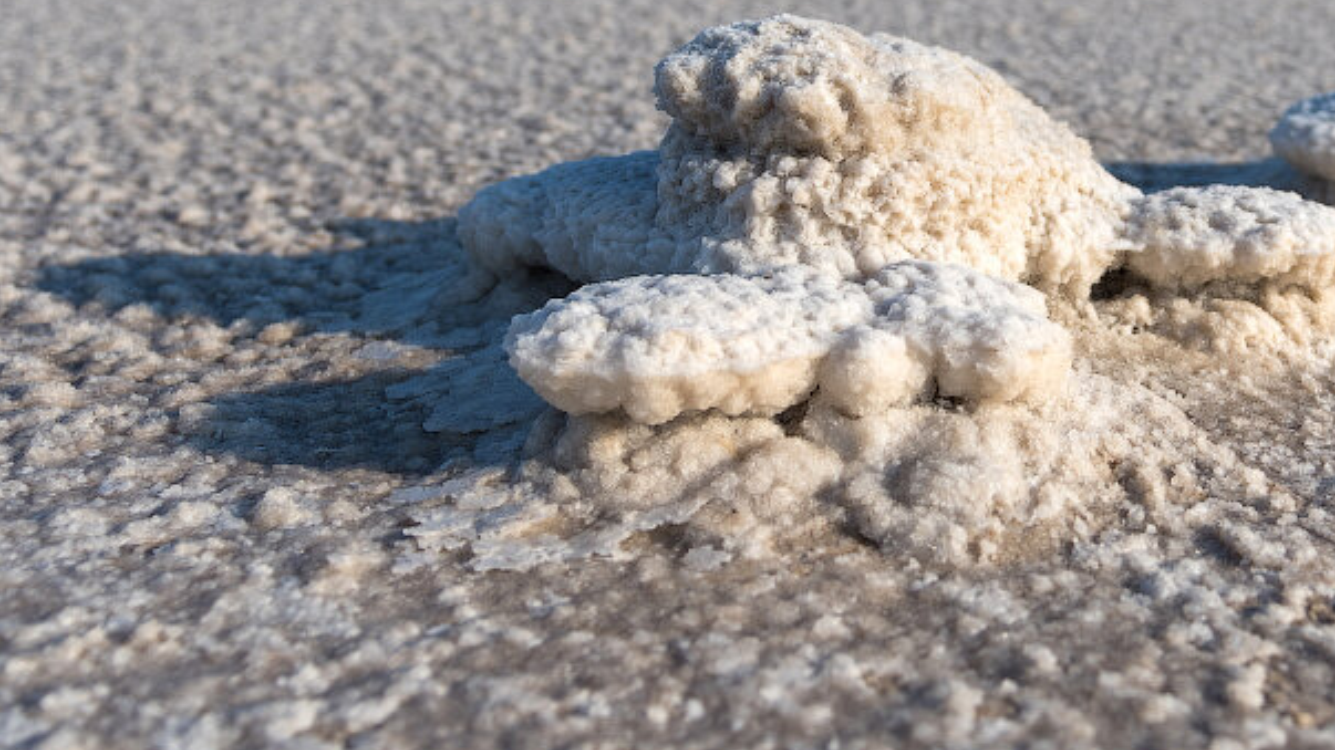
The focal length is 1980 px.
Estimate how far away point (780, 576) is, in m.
0.822
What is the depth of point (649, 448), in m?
0.850
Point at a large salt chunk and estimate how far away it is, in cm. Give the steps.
Position in the image: (818, 173)
Opposite edges: (457, 217), (1127, 189)
Size in pixels = √((1127 - 457)² + (217 - 189)²) = 671 px
Actual size ≈ 31.1 cm
Distance = focal length × actual size / size in pixels = 1980 × 31.1 / 671 = 91.8 cm
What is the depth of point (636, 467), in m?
0.847
